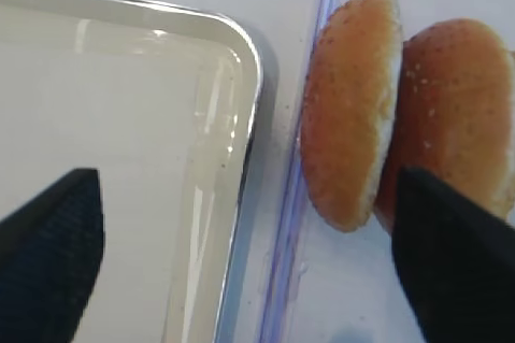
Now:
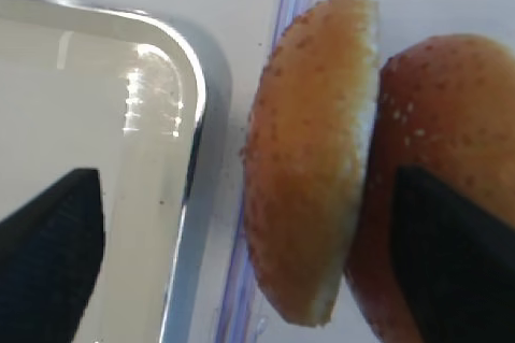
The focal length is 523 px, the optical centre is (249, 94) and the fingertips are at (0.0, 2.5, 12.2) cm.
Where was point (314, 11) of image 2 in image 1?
[352, 1]
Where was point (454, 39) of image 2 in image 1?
[452, 20]
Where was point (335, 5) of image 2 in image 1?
out of view
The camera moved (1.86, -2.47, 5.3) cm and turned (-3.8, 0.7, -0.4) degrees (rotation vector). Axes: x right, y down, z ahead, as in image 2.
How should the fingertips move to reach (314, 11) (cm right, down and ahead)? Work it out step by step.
Same point in image 1: (352, 1)
Lens distortion: small
Without the rotation = (352, 1) rotated by (3.8, -0.7, 0.4) degrees = (348, -34)
Parallax in y = -34 − 11 = -45 px
Pixels from centre = -34 − 94 = -128 px
Depth = (focal length × move down − pixels from centre × move ahead) / parallax = (523 × (-2.47) − (-128) × 5.3) / (-45) = (-1291.81 − (-678.4)) / (-45) = -613.41 / (-45) = 13.6 cm
Right of the camera = (x − centre x) × depth / focal length = (314 − 249) × 13.6 / 523 = 1.7 cm
Down from the camera = (y − centre y) × depth / focal length = (11 − 94) × 13.6 / 523 = -2.2 cm
From the fingertips = (right, down, depth) − fingertips = (1.7, -2.2, 13.6) − (0.0, 2.5, 12.2) = (1.7, -4.7, 1.4) cm
Between the fingers? no
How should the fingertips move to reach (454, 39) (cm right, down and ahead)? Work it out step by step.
Same point in image 1: (452, 20)
Lens distortion: small
Without the rotation = (452, 20) rotated by (3.8, -0.7, 0.4) degrees = (448, -14)
Parallax in y = -14 − 39 = -53 px
Pixels from centre = -14 − 94 = -108 px
Depth = (focal length × move down − pixels from centre × move ahead) / parallax = (523 × (-2.47) − (-108) × 5.3) / (-53) = (-1291.81 − (-572.4)) / (-53) = -719.41 / (-53) = 13.6 cm
Right of the camera = (x − centre x) × depth / focal length = (454 − 249) × 13.6 / 523 = 5.3 cm
Down from the camera = (y − centre y) × depth / focal length = (39 − 94) × 13.6 / 523 = -1.4 cm
From the fingertips = (right, down, depth) − fingertips = (5.3, -1.4, 13.6) − (0.0, 2.5, 12.2) = (5.3, -3.9, 1.4) cm
Between the fingers? no
